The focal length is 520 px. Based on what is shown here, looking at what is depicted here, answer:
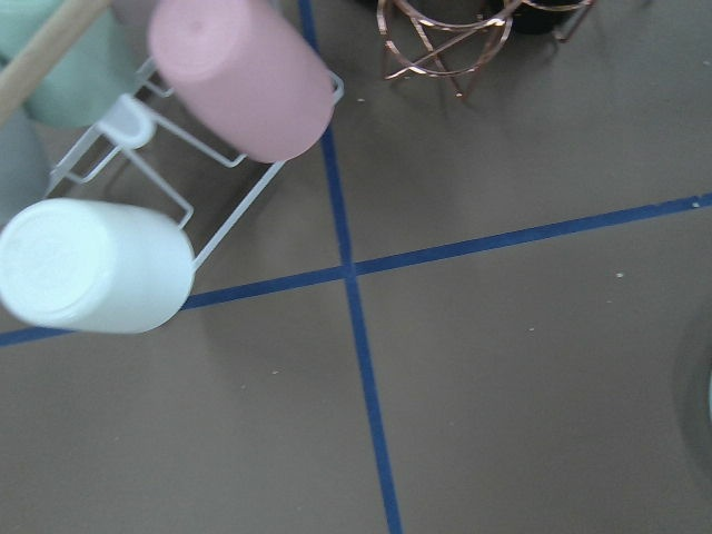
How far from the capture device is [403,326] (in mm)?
386

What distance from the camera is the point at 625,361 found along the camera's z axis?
1.241ft

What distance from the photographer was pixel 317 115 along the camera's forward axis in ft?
0.993

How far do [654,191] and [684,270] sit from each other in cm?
6.2

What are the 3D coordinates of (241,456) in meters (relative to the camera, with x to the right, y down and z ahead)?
(-0.085, 0.139, 0.386)

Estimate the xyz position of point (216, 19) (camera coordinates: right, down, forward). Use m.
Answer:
(-0.065, -0.116, 0.239)

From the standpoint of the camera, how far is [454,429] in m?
0.381

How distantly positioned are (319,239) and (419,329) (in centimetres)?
10.1

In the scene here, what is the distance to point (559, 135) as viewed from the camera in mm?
388

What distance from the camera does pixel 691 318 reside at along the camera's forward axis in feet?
1.239

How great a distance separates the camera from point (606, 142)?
1.268 feet

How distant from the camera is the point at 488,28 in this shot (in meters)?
0.391

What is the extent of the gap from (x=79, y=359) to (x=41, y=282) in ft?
0.599

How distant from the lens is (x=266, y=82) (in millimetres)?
256

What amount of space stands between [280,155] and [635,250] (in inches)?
10.50

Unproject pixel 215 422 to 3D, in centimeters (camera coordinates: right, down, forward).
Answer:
(-10.6, 11.4, 38.8)

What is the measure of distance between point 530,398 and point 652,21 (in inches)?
11.77

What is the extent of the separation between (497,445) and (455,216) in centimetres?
17.2

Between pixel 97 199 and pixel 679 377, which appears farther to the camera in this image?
pixel 97 199
